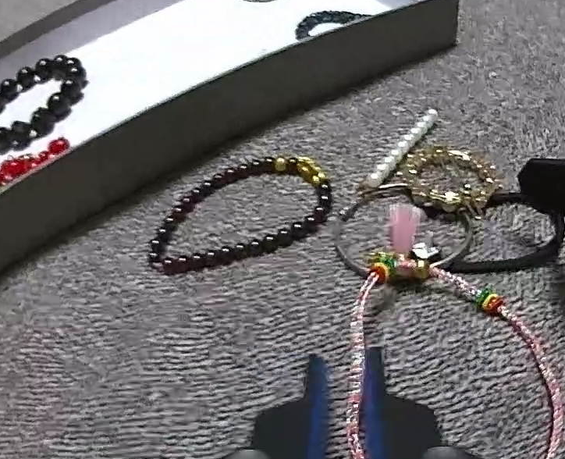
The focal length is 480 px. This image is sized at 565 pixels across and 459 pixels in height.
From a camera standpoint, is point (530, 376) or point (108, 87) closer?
point (530, 376)

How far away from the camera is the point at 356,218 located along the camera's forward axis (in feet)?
0.591

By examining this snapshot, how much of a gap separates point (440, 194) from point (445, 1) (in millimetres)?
129

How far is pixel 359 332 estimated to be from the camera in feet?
0.472

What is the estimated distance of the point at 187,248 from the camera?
0.183m

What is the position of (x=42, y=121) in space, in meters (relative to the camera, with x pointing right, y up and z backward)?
(-0.141, 0.063, -0.252)

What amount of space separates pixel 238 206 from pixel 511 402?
12.4 centimetres

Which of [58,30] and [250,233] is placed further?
[58,30]

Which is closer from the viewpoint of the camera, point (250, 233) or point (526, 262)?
point (526, 262)

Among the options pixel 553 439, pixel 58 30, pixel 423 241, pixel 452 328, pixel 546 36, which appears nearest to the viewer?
pixel 553 439

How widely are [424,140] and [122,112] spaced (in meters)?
0.162

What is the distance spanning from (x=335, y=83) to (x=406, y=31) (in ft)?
0.163

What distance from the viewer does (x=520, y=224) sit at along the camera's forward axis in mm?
162

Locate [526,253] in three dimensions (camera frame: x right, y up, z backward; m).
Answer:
(0.085, -0.008, -0.154)

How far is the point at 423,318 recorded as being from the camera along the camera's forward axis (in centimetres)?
14.4

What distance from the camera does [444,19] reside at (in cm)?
24.1

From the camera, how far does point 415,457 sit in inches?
3.21

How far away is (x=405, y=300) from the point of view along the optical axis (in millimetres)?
150

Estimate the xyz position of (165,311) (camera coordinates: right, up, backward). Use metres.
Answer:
(-0.041, -0.028, -0.164)

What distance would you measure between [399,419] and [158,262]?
0.115m

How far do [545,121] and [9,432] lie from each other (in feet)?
0.853

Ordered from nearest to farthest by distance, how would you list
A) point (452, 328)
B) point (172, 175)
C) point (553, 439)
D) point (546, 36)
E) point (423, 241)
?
1. point (553, 439)
2. point (452, 328)
3. point (423, 241)
4. point (172, 175)
5. point (546, 36)

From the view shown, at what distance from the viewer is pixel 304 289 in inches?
6.37
